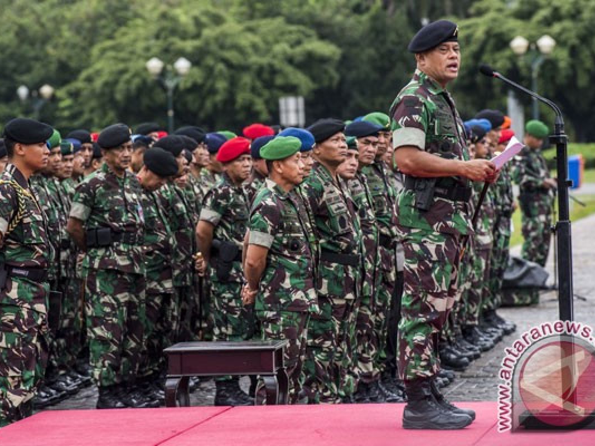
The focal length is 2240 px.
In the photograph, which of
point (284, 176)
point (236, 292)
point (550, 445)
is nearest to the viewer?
point (550, 445)

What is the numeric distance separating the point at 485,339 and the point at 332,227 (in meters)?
6.17

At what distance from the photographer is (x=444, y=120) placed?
36.6 ft

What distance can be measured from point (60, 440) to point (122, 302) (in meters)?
4.71

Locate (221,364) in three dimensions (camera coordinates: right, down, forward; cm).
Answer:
(-45, 83, 1314)

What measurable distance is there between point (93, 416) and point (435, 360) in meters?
2.39

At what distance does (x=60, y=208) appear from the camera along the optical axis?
1765 centimetres

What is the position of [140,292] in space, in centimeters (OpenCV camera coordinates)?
(-115, 51, 1645)

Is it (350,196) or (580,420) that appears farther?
(350,196)

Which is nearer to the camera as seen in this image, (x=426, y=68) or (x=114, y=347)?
(x=426, y=68)

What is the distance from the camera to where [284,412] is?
12058mm

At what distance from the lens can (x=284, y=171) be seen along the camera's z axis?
1404 centimetres

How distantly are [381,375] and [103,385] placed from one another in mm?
2353

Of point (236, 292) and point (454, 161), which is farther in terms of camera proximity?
point (236, 292)

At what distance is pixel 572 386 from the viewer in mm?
10531

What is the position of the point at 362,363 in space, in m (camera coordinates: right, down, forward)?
(0.46, 1.00, 15.93)

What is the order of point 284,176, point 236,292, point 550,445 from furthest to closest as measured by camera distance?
point 236,292 > point 284,176 > point 550,445

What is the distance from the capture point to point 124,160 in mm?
16284

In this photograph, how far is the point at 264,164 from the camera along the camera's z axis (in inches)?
666

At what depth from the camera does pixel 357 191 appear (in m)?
16.2

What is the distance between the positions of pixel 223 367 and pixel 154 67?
1966 inches

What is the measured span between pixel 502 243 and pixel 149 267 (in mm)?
6746

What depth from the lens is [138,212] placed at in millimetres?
16452
